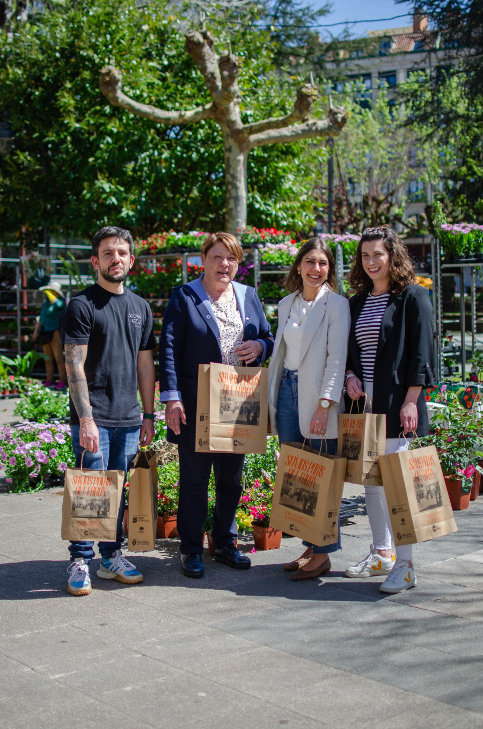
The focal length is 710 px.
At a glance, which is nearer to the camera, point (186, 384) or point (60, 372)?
point (186, 384)

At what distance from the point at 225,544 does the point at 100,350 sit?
1445 mm

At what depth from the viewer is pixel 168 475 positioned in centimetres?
519

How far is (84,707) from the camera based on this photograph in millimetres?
2684

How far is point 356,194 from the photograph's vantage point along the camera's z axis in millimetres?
35281

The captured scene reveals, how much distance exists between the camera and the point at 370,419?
3.88m

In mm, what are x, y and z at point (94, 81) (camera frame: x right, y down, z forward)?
(-3410, -6578, 16594)

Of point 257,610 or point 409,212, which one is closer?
point 257,610

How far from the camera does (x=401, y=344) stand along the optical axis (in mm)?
3945

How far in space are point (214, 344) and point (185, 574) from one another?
1370 mm

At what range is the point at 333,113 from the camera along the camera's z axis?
11961 millimetres

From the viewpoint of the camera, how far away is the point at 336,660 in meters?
3.07

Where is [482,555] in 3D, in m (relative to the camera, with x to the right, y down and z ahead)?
(1.52, 1.21, 4.50)

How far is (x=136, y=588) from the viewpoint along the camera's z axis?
4.05m

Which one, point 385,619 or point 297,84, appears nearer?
point 385,619

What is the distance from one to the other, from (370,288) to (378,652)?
205 cm

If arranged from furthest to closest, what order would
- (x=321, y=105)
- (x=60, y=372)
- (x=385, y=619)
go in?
(x=321, y=105)
(x=60, y=372)
(x=385, y=619)

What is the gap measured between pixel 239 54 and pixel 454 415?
46.6ft

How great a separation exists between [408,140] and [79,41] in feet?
63.2

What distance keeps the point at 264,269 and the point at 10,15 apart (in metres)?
14.0

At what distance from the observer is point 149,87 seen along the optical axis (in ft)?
53.9

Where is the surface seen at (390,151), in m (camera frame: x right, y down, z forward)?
(6.79, -9.69, 32.44)

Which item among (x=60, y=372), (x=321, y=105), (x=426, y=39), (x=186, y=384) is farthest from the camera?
(x=321, y=105)
